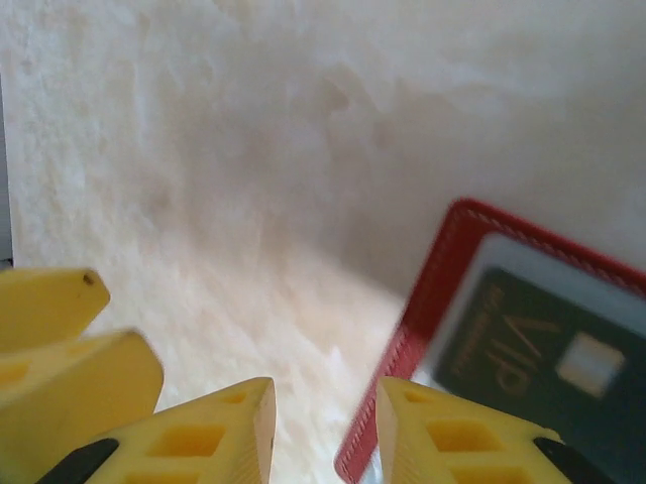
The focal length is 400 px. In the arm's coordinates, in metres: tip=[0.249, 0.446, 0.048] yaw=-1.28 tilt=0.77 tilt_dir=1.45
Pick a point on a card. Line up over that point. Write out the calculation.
Card: pixel (550, 358)
Spot straight below the gripper: (396, 352)
Error right in the image: about 0.041 m
Error up in the image: about 0.013 m
Image right, in the arm's axes = (cos(yaw), sin(yaw)) = (cos(-1.28), sin(-1.28)) = (0.287, -0.958)
Image up, in the arm's axes = (-sin(yaw), cos(yaw)) = (0.958, 0.287)
Move = error right * image right + error up * image up = 0.041 * (0.287, -0.958) + 0.013 * (0.958, 0.287) = (0.024, -0.036) m
Target = tip + move = (0.249, 0.446) + (0.024, -0.036) = (0.273, 0.410) m
Distance to move = sqrt(0.024^2 + (-0.036)^2) = 0.043 m
Lined up to begin with (within 0.02 m)? 0.043 >= 0.02, so no
